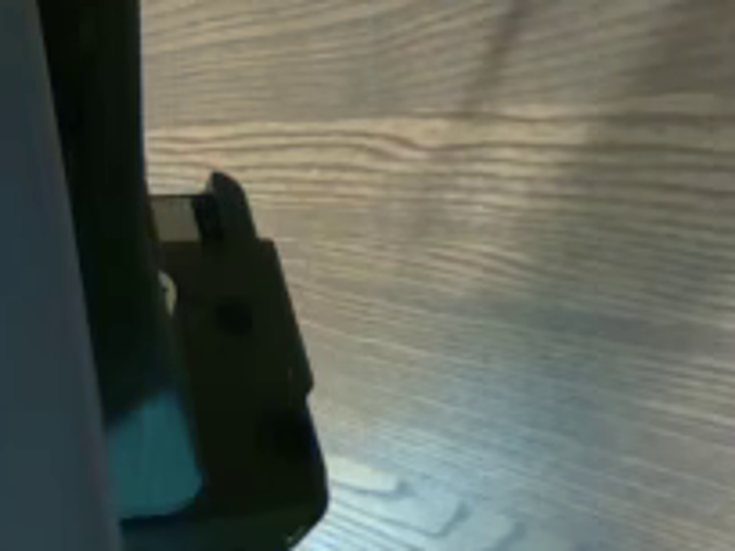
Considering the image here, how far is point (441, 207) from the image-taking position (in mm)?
467

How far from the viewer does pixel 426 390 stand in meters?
0.507

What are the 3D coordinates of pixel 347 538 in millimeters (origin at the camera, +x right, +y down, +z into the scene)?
(-13, 126, 583)

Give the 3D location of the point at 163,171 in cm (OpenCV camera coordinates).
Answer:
(-11.1, -5.6, 62.7)

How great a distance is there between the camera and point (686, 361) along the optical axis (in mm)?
401

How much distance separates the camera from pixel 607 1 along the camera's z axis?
38.3 centimetres

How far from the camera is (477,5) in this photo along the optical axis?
0.423m

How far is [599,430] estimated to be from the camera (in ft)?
1.436

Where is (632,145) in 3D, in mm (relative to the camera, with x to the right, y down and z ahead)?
(81, -42, 392)

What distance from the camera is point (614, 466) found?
0.437m

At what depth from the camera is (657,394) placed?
16.29 inches

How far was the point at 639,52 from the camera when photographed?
1.244 ft
